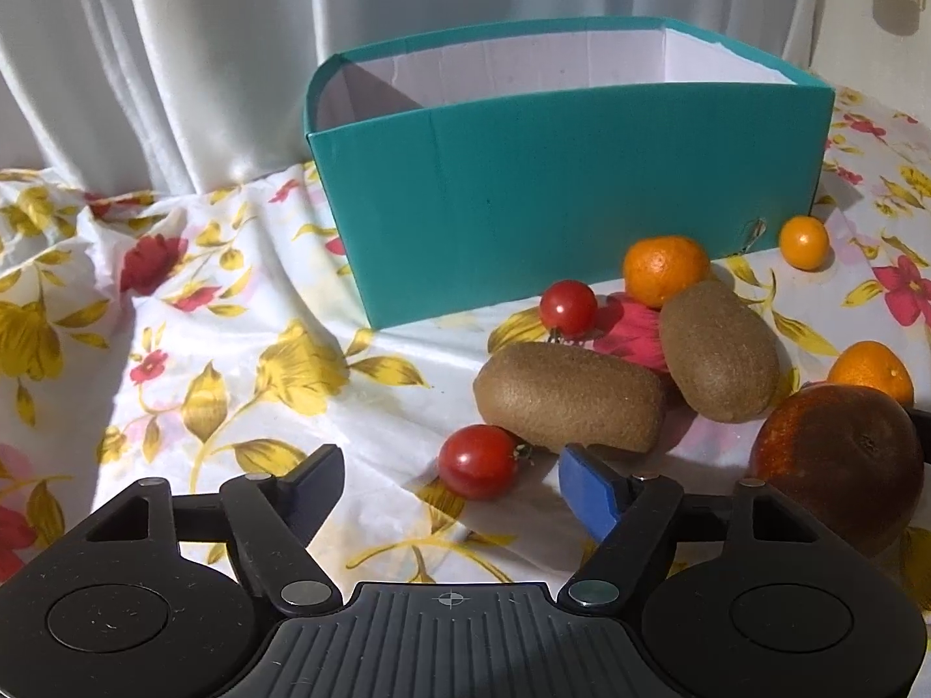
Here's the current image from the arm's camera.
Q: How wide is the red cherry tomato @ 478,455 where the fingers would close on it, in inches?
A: 1.1 in
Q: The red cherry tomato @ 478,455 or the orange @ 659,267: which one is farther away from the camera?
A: the orange
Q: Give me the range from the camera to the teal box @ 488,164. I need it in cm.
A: 19.5 cm
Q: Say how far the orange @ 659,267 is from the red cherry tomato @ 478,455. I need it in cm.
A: 12.1 cm
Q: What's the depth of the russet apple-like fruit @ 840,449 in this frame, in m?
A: 0.107 m
